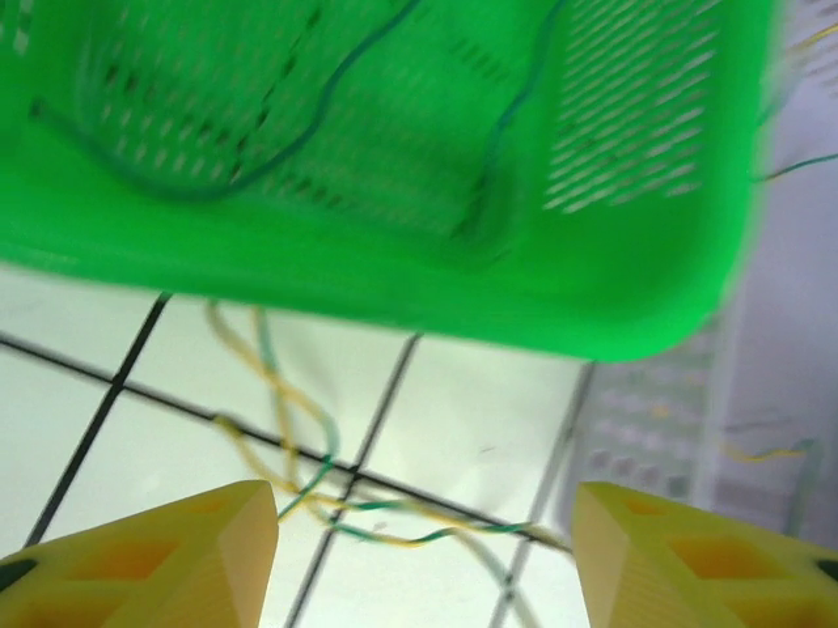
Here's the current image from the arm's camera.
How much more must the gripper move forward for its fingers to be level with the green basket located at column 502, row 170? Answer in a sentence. The forward offset of the green basket located at column 502, row 170 from the gripper's fingertips along the approach axis is 18.6 cm.
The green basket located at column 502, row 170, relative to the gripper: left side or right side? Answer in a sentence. Relative to my fingers, the green basket located at column 502, row 170 is on my right.
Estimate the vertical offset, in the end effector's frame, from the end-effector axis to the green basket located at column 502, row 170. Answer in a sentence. The TCP, moving up or down in the tool frame to center on the green basket located at column 502, row 170, needs to go 2.5 cm up.
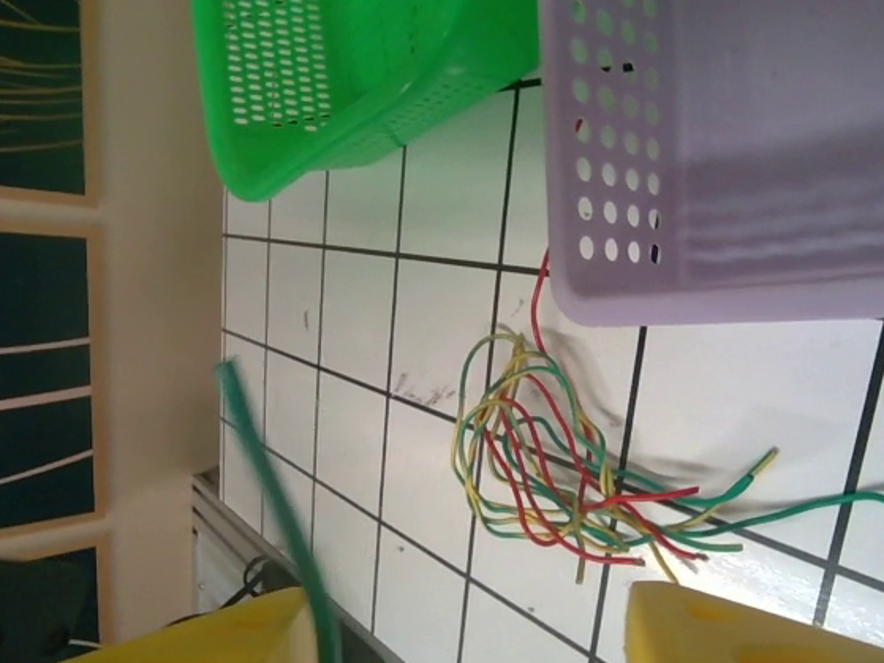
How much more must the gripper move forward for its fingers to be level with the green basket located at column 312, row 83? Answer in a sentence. The forward offset of the green basket located at column 312, row 83 from the gripper's fingertips along the approach axis is 42.9 cm.
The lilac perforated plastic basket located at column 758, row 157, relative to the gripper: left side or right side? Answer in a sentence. Relative to my fingers, the lilac perforated plastic basket located at column 758, row 157 is on my right.
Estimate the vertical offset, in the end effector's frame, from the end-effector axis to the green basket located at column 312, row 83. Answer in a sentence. The TCP, moving up or down in the tool frame to center on the green basket located at column 312, row 83, needs to go 6.8 cm up.
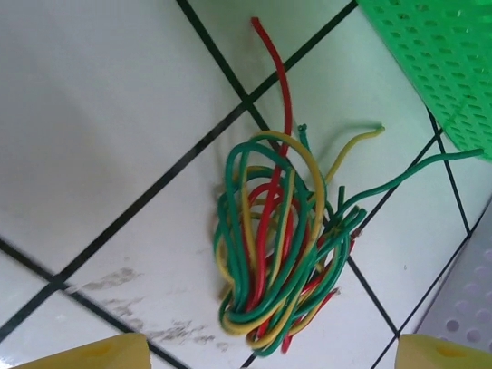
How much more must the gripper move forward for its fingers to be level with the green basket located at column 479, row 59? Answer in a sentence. The forward offset of the green basket located at column 479, row 59 from the gripper's fingertips along the approach axis is 8.0 cm.
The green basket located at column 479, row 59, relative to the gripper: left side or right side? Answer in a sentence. Relative to my fingers, the green basket located at column 479, row 59 is on my right.
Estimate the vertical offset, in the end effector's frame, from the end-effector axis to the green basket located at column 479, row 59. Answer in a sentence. The TCP, moving up or down in the tool frame to center on the green basket located at column 479, row 59, needs to go 6.7 cm up.
